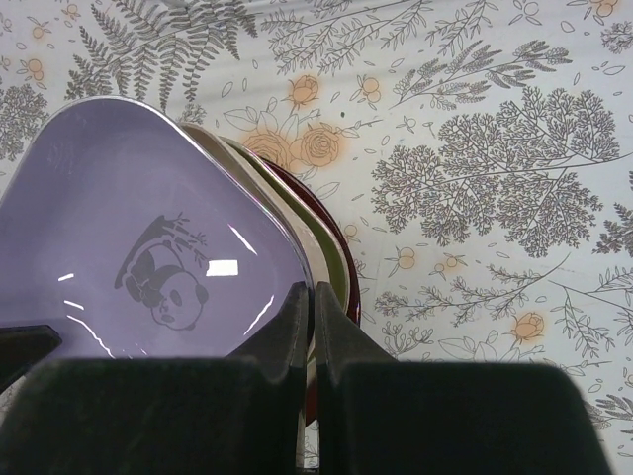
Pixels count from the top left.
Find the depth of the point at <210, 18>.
10.6 inches
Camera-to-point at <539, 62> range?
9.4 inches
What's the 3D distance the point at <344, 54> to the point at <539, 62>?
4.8 inches
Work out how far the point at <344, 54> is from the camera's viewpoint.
10.1 inches
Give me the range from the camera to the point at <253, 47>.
10.5 inches
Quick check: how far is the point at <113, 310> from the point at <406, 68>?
9.0 inches
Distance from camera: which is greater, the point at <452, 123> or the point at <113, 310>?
The point at <452, 123>
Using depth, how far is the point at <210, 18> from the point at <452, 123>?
7.2 inches
